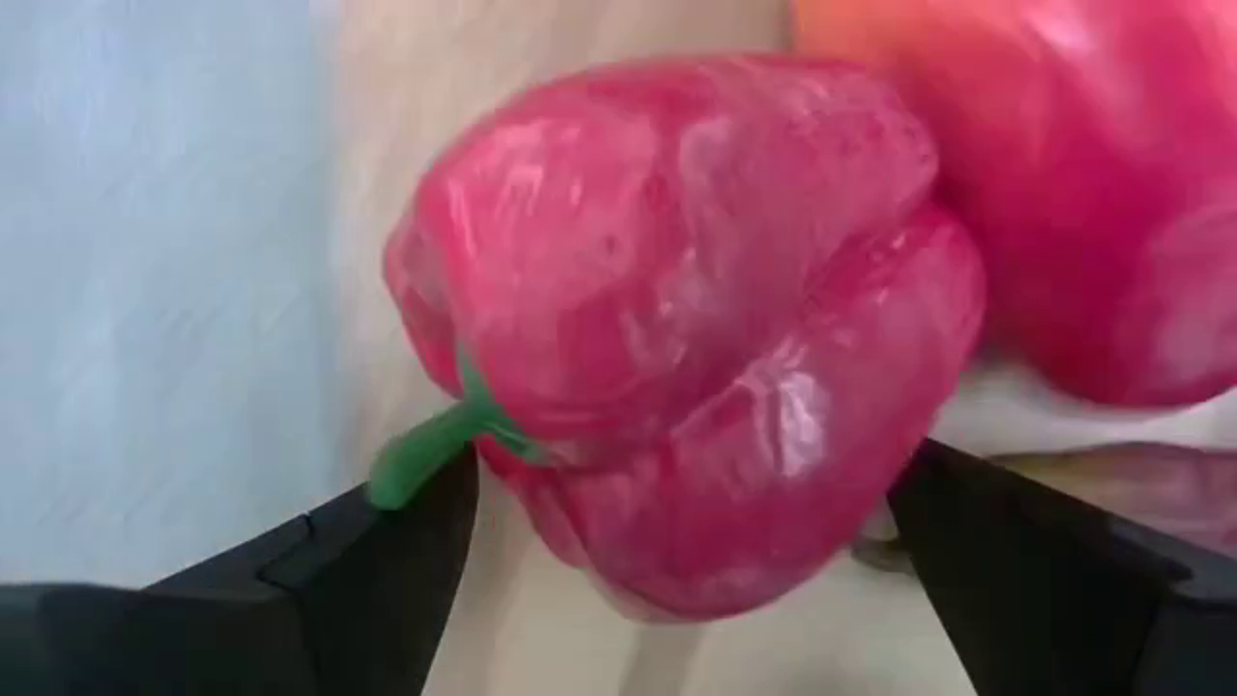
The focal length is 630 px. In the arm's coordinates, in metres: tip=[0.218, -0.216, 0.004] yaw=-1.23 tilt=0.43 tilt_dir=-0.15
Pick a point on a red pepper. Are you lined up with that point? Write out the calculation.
Red pepper: at (689, 269)
Spot straight below the gripper: (682, 463)
Offset right in the picture ≈ -0.011 m
Offset up in the picture ≈ 0.027 m
Picture right, in the arm's axes = (cos(yaw), sin(yaw)) = (cos(-1.23), sin(-1.23)) = (0.334, -0.942)
Picture up, in the arm's axes = (-sin(yaw), cos(yaw)) = (0.942, 0.334)
Move = offset right · picture right + offset up · picture up = -0.011 · (0.334, -0.942) + 0.027 · (0.942, 0.334) = (0.022, 0.019) m
Target = tip + move = (0.218, -0.216) + (0.022, 0.019) = (0.240, -0.197) m
Distance to move = √(0.022² + 0.019²) = 0.029 m
Lined up (within 0.02 m)? 0.029 ≥ 0.02, so no
